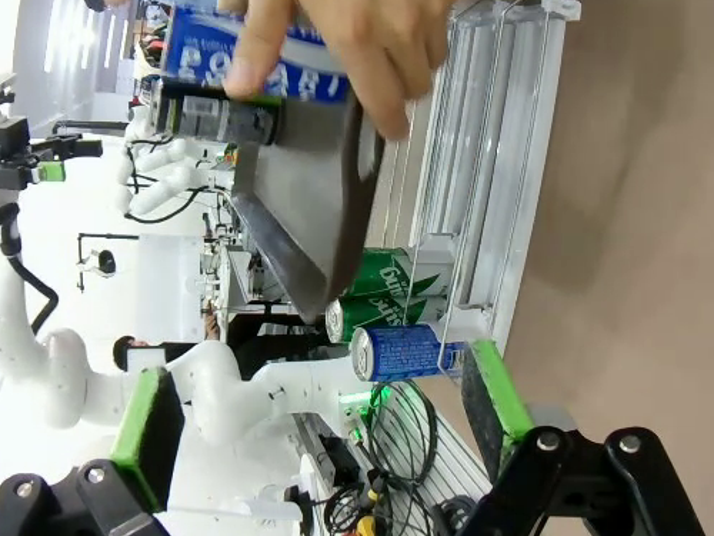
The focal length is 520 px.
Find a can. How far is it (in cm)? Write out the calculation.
Location: (389, 353)
Edges: (407, 326), (409, 378)
Span in pixels = √((409 − 407)² + (378 − 326)²) = 52 px
True span ≈ 4.9 cm
Depth = focal length × true span ÷ span in pixels = 520 × 4.9 ÷ 52 = 49.0 cm
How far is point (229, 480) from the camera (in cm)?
282.6
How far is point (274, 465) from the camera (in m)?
3.06
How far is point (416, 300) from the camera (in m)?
0.56
